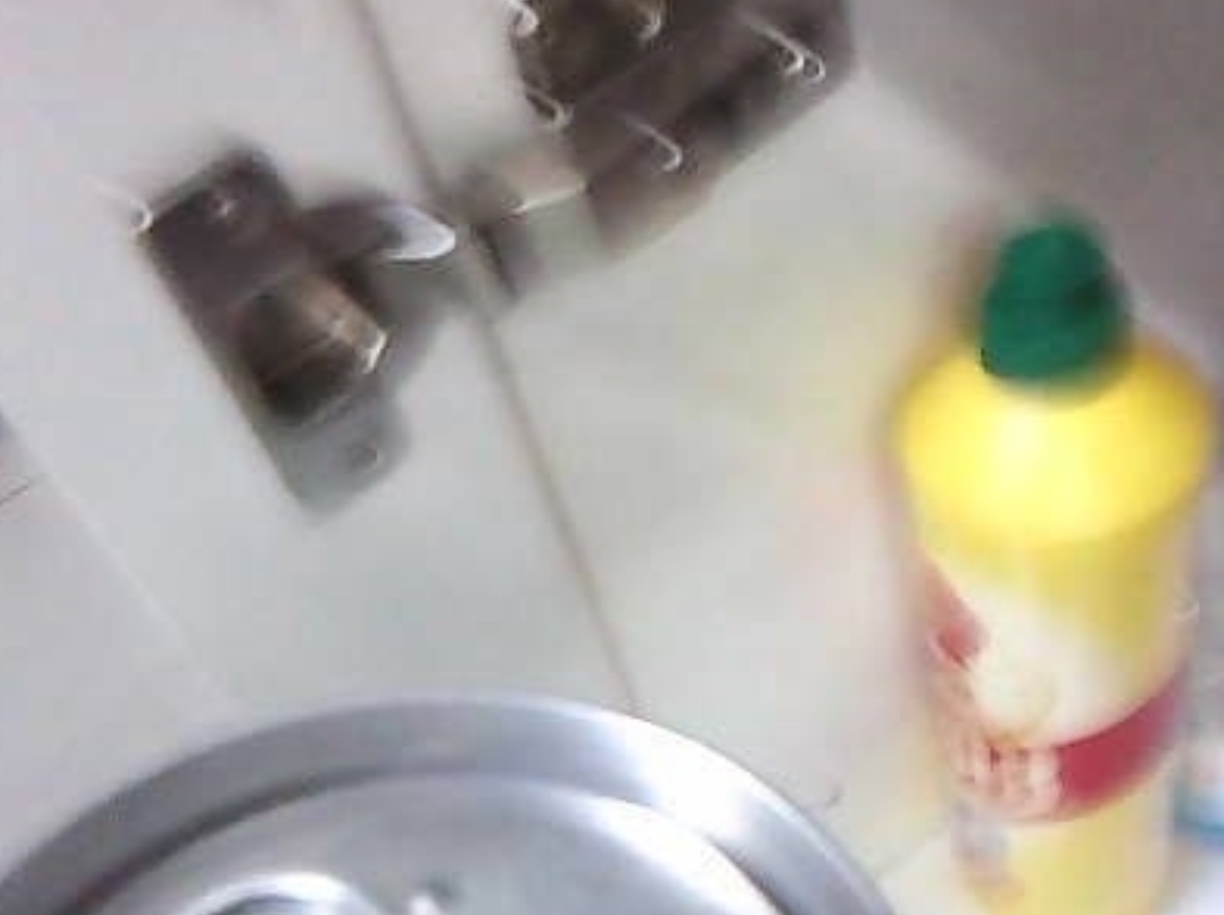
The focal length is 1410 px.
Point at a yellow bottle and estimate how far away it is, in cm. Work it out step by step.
Location: (1057, 440)
Opposite edges: (926, 586), (1185, 586)
Size in the image = 1185 - 926 = 259 px
Real size ≈ 5.7 cm
Depth = focal length * real size / size in the image = 1410 * 5.7 / 259 = 31.0 cm
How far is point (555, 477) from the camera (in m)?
0.27
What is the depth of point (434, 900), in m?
0.10
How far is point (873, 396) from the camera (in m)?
0.32
